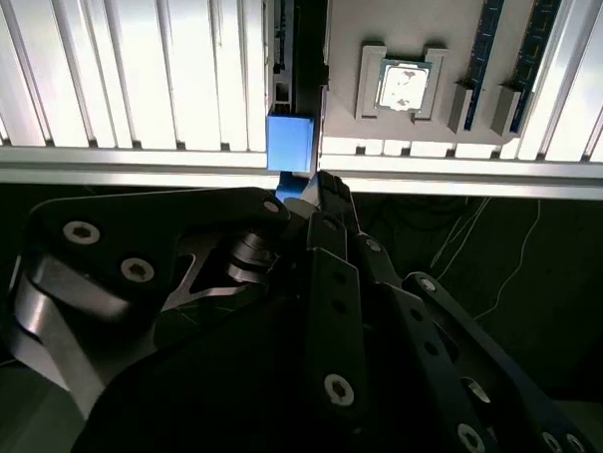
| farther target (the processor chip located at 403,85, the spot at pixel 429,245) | the spot at pixel 429,245 |
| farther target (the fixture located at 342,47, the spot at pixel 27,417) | the spot at pixel 27,417 |
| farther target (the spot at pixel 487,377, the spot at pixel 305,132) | the spot at pixel 305,132 |
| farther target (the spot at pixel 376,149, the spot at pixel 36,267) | the spot at pixel 376,149 |
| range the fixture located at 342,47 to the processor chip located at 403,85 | 2.1 inches |
